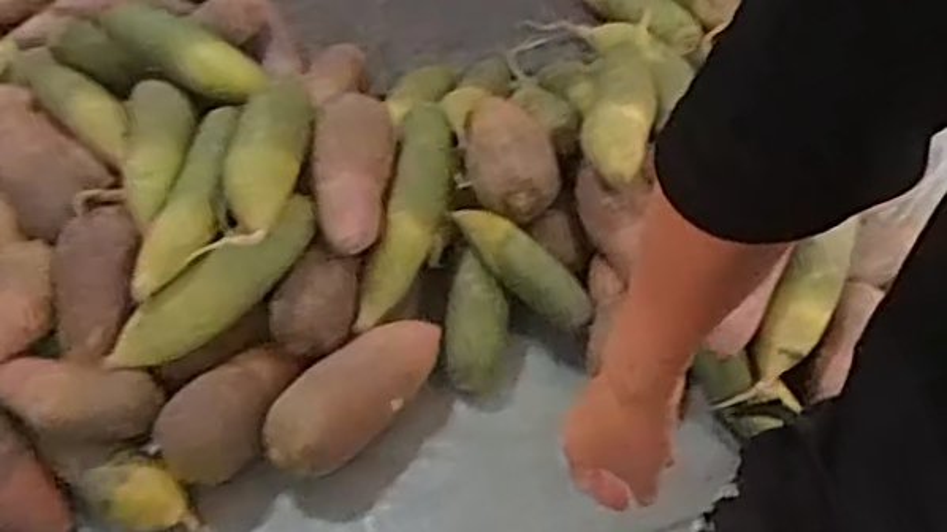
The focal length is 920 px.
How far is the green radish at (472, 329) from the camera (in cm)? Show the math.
Endpoints: (473, 250), (465, 392)
Real size ~ 12.5 cm
Size in pixels = sqrt((473 - 465)**2 + (392 - 250)**2) = 142 px
Depth = focal length * real size / size in pixels = 920 * 12.5 / 142 = 81.0 cm
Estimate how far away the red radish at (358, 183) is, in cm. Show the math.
Endpoints: (362, 93), (340, 253)
Real size ~ 14.3 cm
Size in pixels = sqrt((362 - 340)**2 + (253 - 93)**2) = 162 px
Depth = focal length * real size / size in pixels = 920 * 14.3 / 162 = 81.2 cm
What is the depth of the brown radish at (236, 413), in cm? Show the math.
Endpoints: (173, 473), (303, 360)
Real size ~ 14.0 cm
Size in pixels = sqrt((303 - 173)**2 + (473 - 360)**2) = 172 px
Depth = focal length * real size / size in pixels = 920 * 14.0 / 172 = 74.9 cm
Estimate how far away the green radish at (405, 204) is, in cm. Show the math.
Endpoints: (425, 103), (368, 330)
Real size ~ 21.4 cm
Size in pixels = sqrt((425 - 368)**2 + (330 - 103)**2) = 234 px
Depth = focal length * real size / size in pixels = 920 * 21.4 / 234 = 84.1 cm
